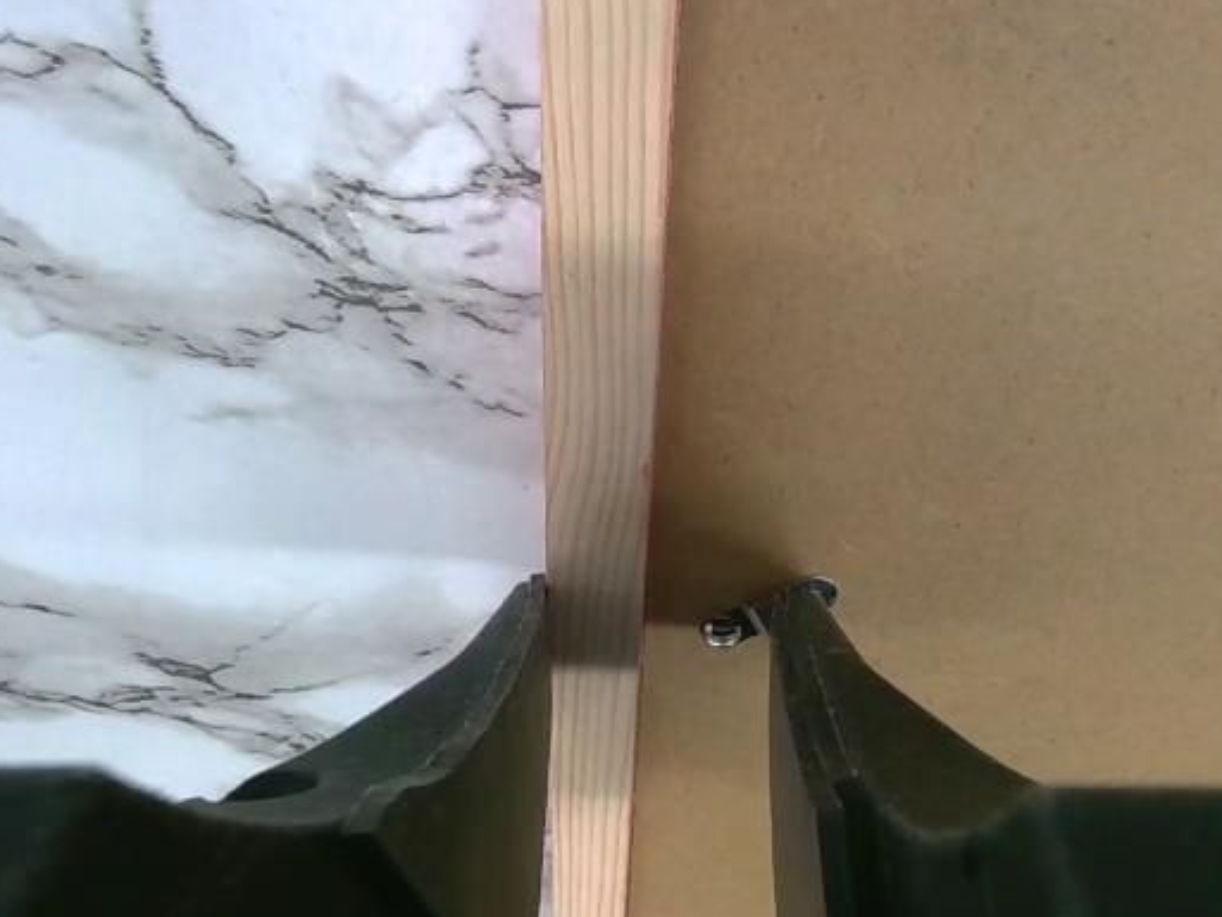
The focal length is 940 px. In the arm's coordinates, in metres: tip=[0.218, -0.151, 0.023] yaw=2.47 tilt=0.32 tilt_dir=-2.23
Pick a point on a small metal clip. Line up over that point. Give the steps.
Small metal clip: pixel (725, 627)
Where the gripper would land: (680, 577)
Error right in the picture ≈ 0.007 m
Error up in the picture ≈ -0.011 m
Picture right, in the arm's axes = (cos(yaw), sin(yaw)) = (cos(2.47), sin(2.47)) = (-0.783, 0.622)
Picture up, in the arm's axes = (-sin(yaw), cos(yaw)) = (-0.622, -0.783)
Move = error right × picture right + error up × picture up = 0.007 × (-0.783, 0.622) + (-0.011) × (-0.622, -0.783) = (0.001, 0.013) m
New position = tip + move = (0.218, -0.151) + (0.001, 0.013) = (0.219, -0.138) m
Length of the move = √(0.001² + 0.013²) = 0.013 m
Already lined up (within 0.02 m)? 0.013 < 0.02, so yes
